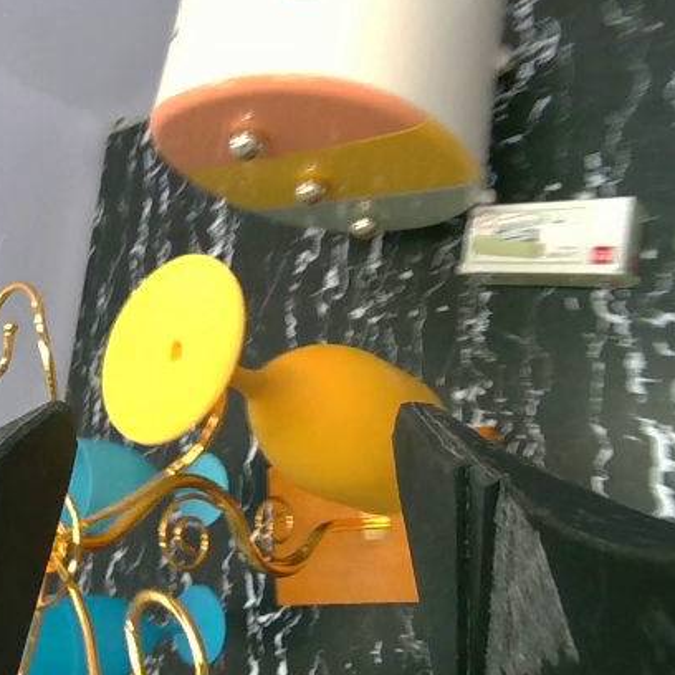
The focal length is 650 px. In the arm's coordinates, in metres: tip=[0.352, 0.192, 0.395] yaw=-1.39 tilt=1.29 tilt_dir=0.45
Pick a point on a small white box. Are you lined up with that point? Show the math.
Small white box: pixel (578, 242)
Where the gripper would land if lowered vertically: (639, 492)
Offset right in the picture ≈ -0.003 m
Offset up in the picture ≈ 0.165 m
Picture right, in the arm's axes = (cos(yaw), sin(yaw)) = (cos(-1.39), sin(-1.39)) = (0.180, -0.984)
Picture up, in the arm's axes = (-sin(yaw), cos(yaw)) = (0.984, 0.180)
Move = offset right × picture right + offset up × picture up = -0.003 × (0.180, -0.984) + 0.165 × (0.984, 0.180) = (0.162, 0.033) m
Target = tip + move = (0.352, 0.192) + (0.162, 0.033) = (0.514, 0.225) m
Length of the move = √(0.162² + 0.033²) = 0.165 m
Lined up (within 0.02 m)? 0.165 ≥ 0.02, so no
